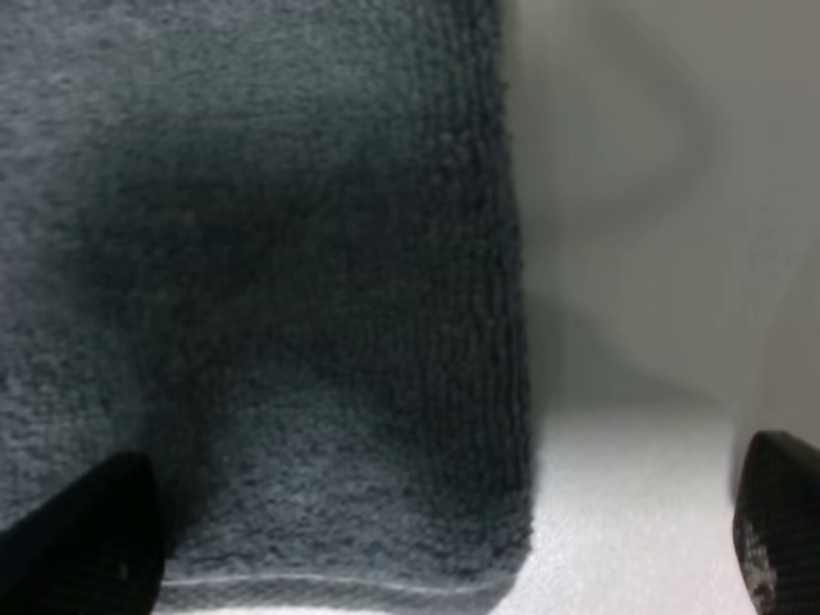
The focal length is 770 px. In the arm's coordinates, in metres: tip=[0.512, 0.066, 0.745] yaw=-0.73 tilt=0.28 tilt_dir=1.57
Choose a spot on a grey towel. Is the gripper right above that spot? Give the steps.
Grey towel: at (260, 291)
Spot straight below the gripper: (437, 500)
Error right in the image ≈ -0.025 m
Error up in the image ≈ 0.034 m
Image right, in the arm's axes = (cos(yaw), sin(yaw)) = (cos(-0.73), sin(-0.73)) = (0.745, -0.667)
Image up, in the arm's axes = (-sin(yaw), cos(yaw)) = (0.667, 0.745)
Move = error right × image right + error up × image up = -0.025 × (0.745, -0.667) + 0.034 × (0.667, 0.745) = (0.004, 0.042) m
Target = tip + move = (0.512, 0.066) + (0.004, 0.042) = (0.516, 0.108) m
Distance to move = √(0.004² + 0.042²) = 0.042 m
Lined up (within 0.02 m)? 0.042 ≥ 0.02, so no
